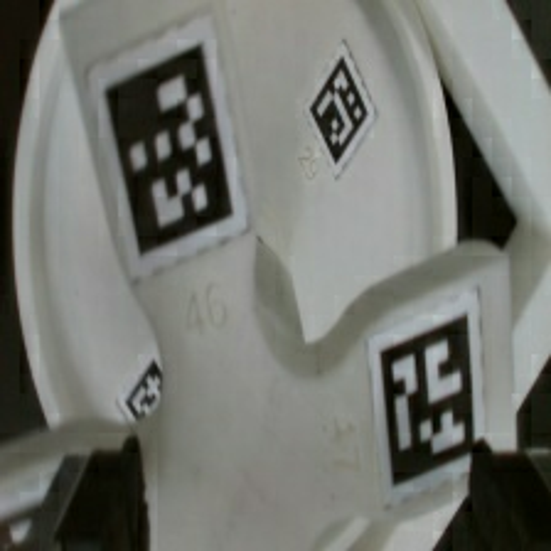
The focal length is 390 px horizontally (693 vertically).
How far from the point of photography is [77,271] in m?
0.187

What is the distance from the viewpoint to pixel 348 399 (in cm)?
8.8

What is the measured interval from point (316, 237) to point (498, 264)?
4.47 inches

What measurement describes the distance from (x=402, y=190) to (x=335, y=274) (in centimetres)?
4.0

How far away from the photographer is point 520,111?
6.53 inches

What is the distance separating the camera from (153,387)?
0.199m

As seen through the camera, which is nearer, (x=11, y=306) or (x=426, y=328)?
(x=426, y=328)

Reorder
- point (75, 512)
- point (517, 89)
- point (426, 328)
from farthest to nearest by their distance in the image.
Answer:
point (517, 89), point (426, 328), point (75, 512)

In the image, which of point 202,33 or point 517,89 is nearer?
point 202,33

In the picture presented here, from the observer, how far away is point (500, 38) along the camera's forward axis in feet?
0.525

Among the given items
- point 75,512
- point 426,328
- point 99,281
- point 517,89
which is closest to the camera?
point 75,512

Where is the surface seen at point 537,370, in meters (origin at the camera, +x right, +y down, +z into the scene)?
(0.123, 0.027, 0.186)

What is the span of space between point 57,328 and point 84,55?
0.140 metres

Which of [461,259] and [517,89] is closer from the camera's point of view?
[461,259]

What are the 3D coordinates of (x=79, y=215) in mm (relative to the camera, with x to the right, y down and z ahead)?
(-94, -15, 183)

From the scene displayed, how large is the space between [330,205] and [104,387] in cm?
12.5

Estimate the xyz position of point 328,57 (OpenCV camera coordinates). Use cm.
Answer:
(2.3, -5.6, 18.2)

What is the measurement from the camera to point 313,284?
19.9cm

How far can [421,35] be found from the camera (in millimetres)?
170

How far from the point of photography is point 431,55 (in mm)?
171

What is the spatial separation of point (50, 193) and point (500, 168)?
212 millimetres

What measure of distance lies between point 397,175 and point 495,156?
4.5cm

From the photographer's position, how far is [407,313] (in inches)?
3.38
